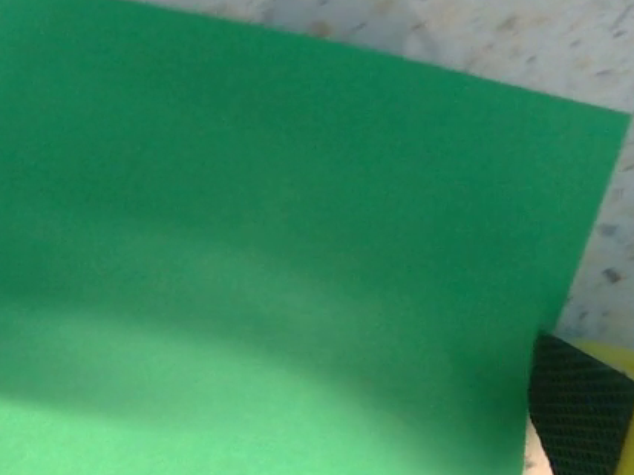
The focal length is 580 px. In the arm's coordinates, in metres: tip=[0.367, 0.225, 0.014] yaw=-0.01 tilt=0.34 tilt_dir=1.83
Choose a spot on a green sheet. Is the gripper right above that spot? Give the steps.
Green sheet: pixel (242, 264)
Where the gripper would land: (253, 357)
Offset right in the image ~ -0.002 m
Offset up in the image ~ 0.016 m
Image right, in the arm's axes = (cos(yaw), sin(yaw)) = (cos(-0.01), sin(-0.01)) = (1.000, -0.010)
Image up, in the arm's axes = (-sin(yaw), cos(yaw)) = (0.010, 1.000)
Move = offset right * image right + offset up * image up = -0.002 * (1.000, -0.010) + 0.016 * (0.010, 1.000) = (-0.002, 0.016) m
Target = tip + move = (0.367, 0.225) + (-0.002, 0.016) = (0.365, 0.241) m
Length of the move = sqrt((-0.002)**2 + 0.016**2) = 0.016 m
Lined up (within 0.02 m)? 0.016 < 0.02, so yes
